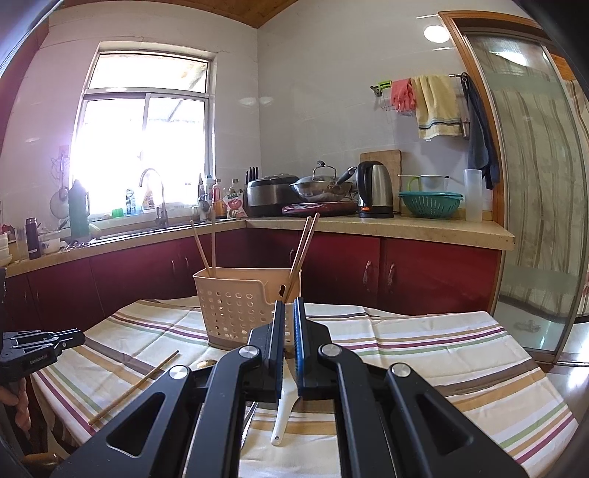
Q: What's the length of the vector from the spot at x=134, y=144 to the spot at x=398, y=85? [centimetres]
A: 169.4 cm
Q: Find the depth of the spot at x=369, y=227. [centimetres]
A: 65.4 cm
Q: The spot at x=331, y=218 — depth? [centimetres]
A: 86.7 cm
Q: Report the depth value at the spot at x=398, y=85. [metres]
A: 0.806 m
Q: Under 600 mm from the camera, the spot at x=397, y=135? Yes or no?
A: no
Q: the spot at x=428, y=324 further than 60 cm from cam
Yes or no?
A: no
